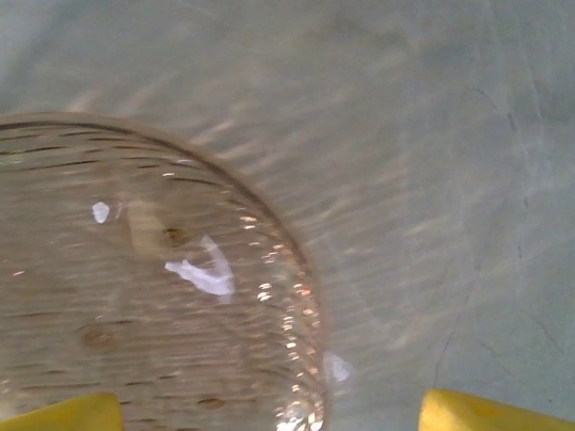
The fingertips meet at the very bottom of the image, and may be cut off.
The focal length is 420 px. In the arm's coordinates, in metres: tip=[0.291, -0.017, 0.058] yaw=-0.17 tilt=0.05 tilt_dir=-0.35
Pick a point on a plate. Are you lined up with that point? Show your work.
Plate: pixel (112, 306)
Going straight down, the gripper lands at: (261, 309)
Error right in the image ~ -0.046 m
Error up in the image ~ 0.002 m
Image right, in the arm's axes = (cos(yaw), sin(yaw)) = (cos(-0.17), sin(-0.17)) = (0.986, -0.169)
Image up, in the arm's axes = (-sin(yaw), cos(yaw)) = (0.169, 0.986)
Move = error right * image right + error up * image up = -0.046 * (0.986, -0.169) + 0.002 * (0.169, 0.986) = (-0.045, 0.010) m
New position = tip + move = (0.291, -0.017) + (-0.045, 0.010) = (0.246, -0.007) m
Length of the move = sqrt((-0.045)**2 + 0.010**2) = 0.046 m
Lined up (within 0.02 m)? 0.046 >= 0.02, so no
